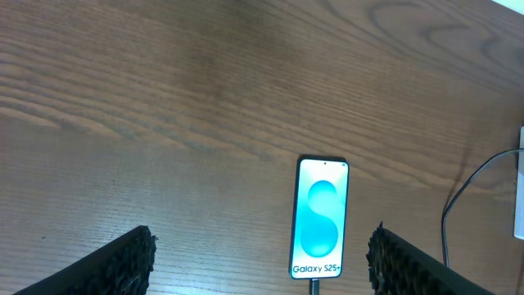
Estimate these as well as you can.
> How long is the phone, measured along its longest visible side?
159 millimeters.
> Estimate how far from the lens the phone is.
354 millimeters.
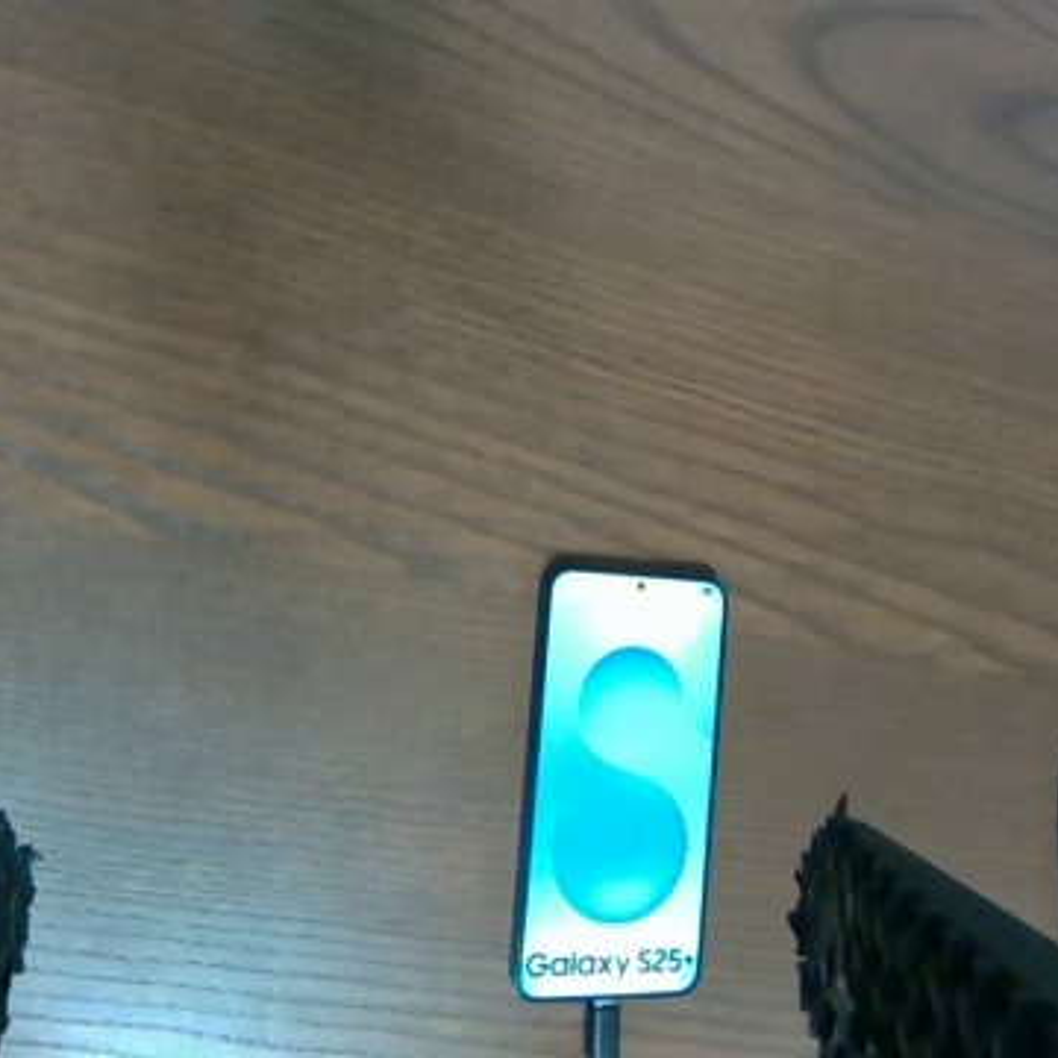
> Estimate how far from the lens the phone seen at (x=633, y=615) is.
354 millimeters.
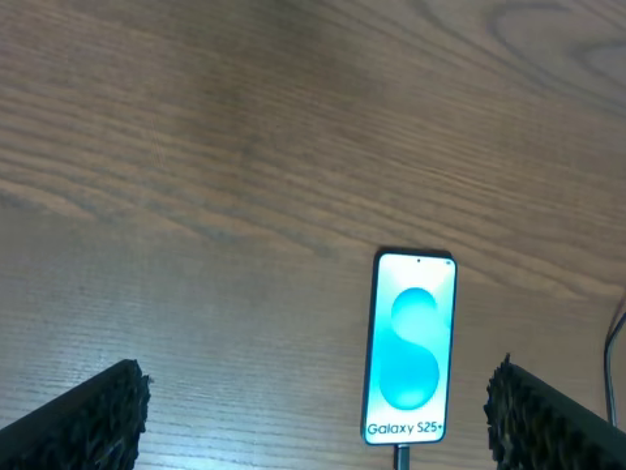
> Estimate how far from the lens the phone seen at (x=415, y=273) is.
355 millimeters.
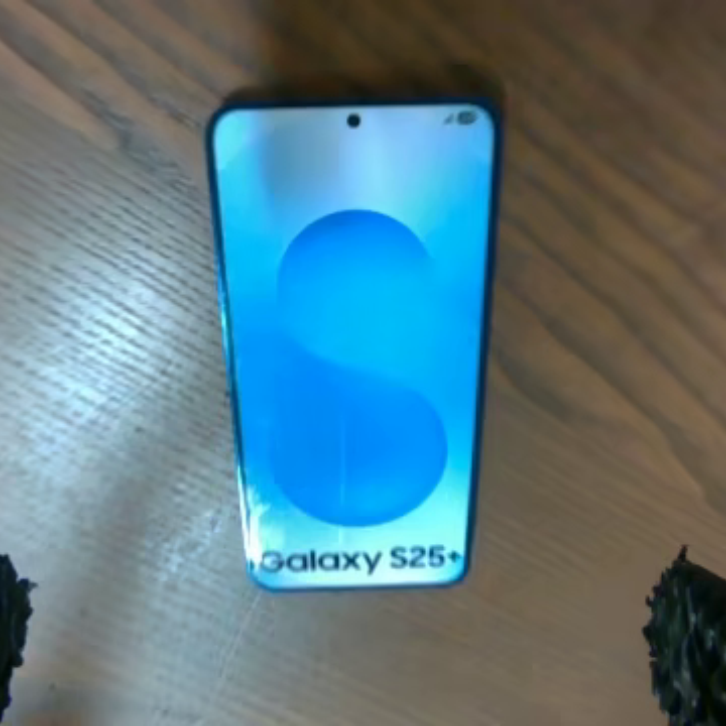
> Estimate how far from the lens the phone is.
169 millimeters.
